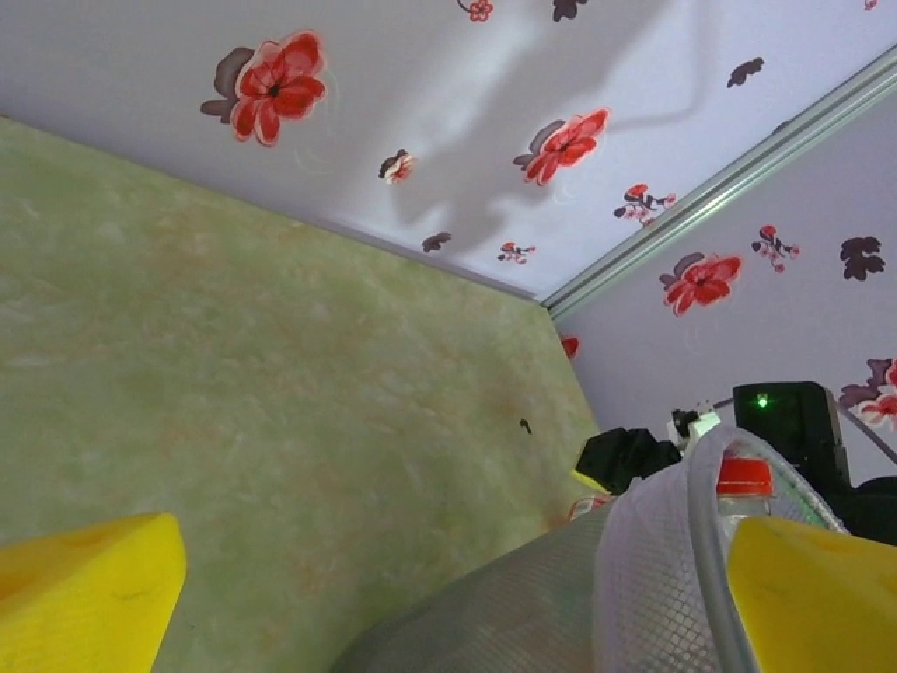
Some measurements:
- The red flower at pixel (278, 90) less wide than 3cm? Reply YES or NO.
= NO.
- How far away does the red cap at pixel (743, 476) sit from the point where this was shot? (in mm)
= 283
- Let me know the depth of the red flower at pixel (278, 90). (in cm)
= 47.8
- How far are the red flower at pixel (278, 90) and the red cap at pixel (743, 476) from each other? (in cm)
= 45.9
